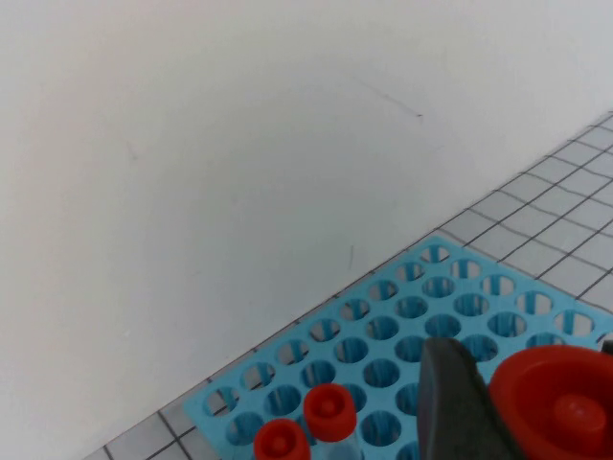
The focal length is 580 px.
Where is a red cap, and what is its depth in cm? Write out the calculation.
Pixel: (330, 417)
Endpoints: (322, 384), (336, 441)
Size in pixels = sqrt((336 - 322)^2 + (441 - 384)^2) = 59 px
Physical size: about 3.4 cm
Distance = focal length * physical size / size in pixels = 580 * 3.4 / 59 = 33.4 cm
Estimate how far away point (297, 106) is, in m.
0.48
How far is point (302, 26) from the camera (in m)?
0.45
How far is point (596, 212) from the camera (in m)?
0.65
